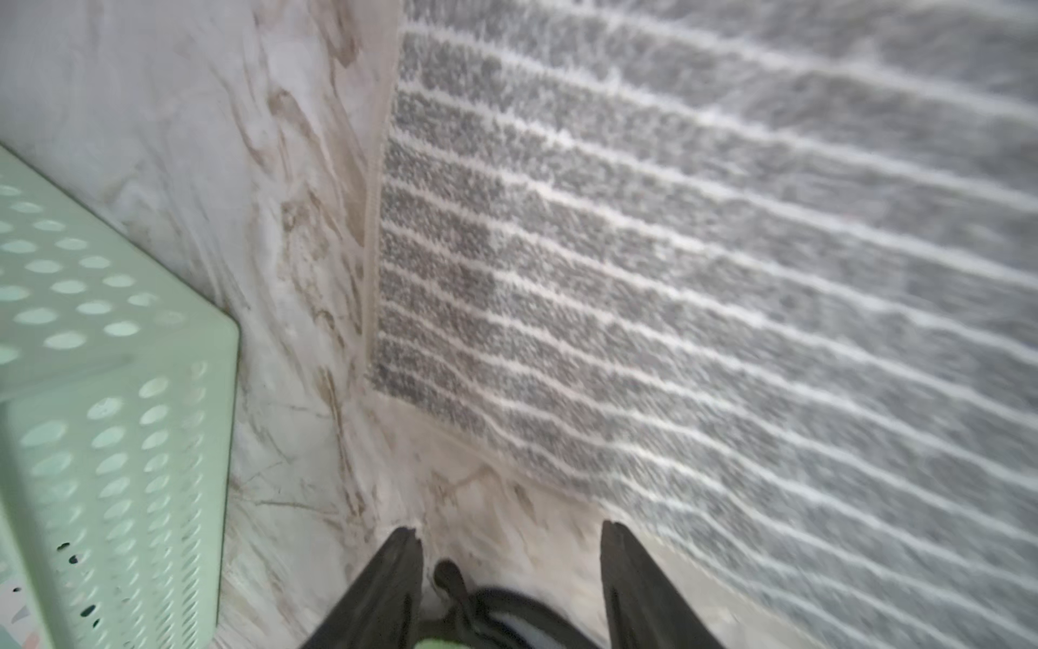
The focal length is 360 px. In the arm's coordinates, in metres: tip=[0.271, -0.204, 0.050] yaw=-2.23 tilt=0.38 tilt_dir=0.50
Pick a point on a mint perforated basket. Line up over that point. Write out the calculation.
Mint perforated basket: pixel (117, 350)
Going straight down, the gripper lands at: (551, 453)
Error right in the picture ≈ -0.148 m
Error up in the picture ≈ 0.034 m
Picture right, in the arm's axes = (cos(yaw), sin(yaw)) = (cos(-2.23), sin(-2.23)) = (-0.612, -0.790)
Picture up, in the arm's axes = (-sin(yaw), cos(yaw)) = (0.790, -0.612)
Move = error right × picture right + error up × picture up = -0.148 × (-0.612, -0.790) + 0.034 × (0.790, -0.612) = (0.117, 0.096) m
Goal = tip + move = (0.271, -0.204) + (0.117, 0.096) = (0.388, -0.108) m
Length of the move = √(0.117² + 0.096²) = 0.151 m
Lined up already (within 0.02 m)? 0.151 ≥ 0.02, so no
